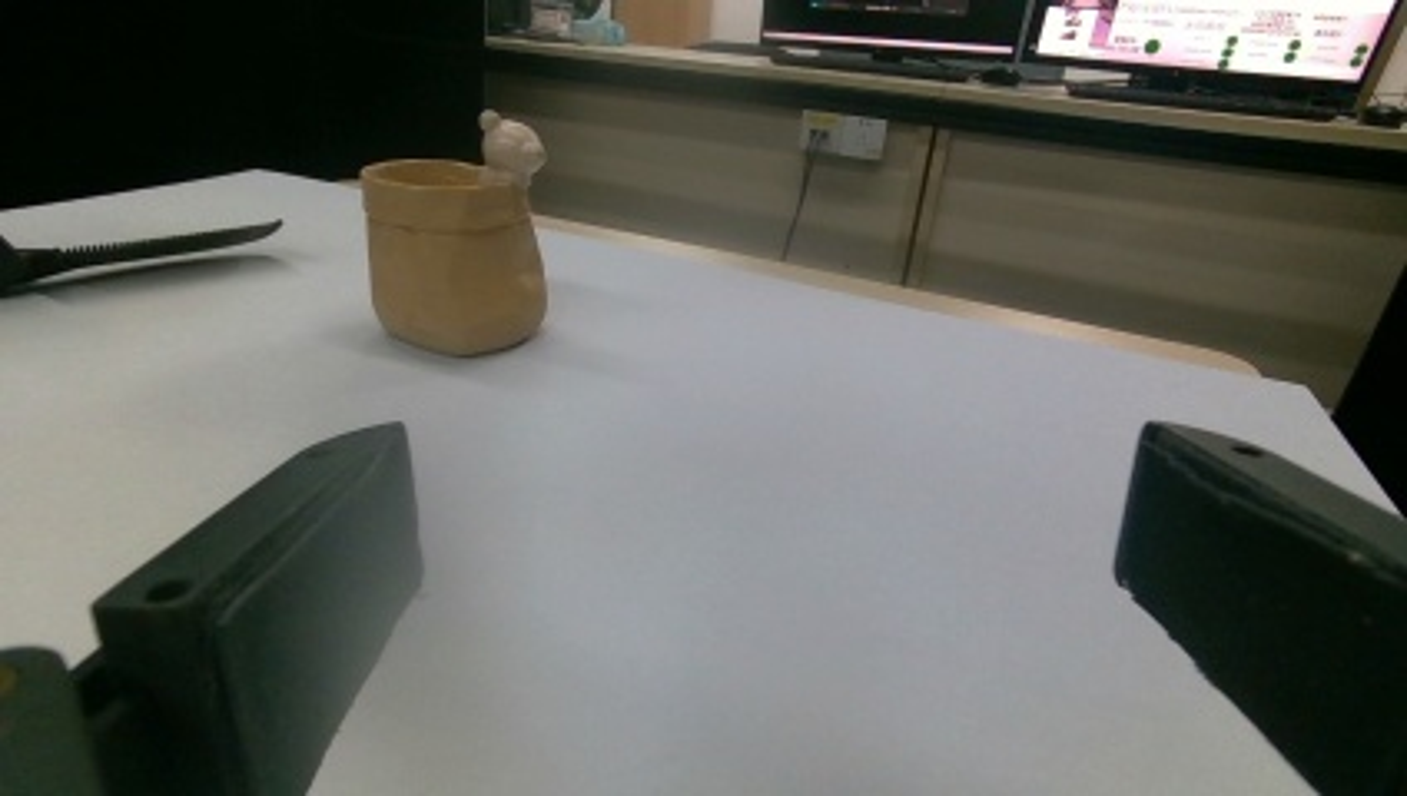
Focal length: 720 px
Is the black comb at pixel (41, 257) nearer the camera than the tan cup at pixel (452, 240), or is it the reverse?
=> The tan cup
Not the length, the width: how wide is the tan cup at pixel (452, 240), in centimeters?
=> 7.6 centimeters
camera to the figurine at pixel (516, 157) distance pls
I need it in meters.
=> 0.325 meters
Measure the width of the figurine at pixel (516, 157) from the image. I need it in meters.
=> 0.026 meters
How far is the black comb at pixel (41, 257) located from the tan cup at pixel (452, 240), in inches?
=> 9.4 inches
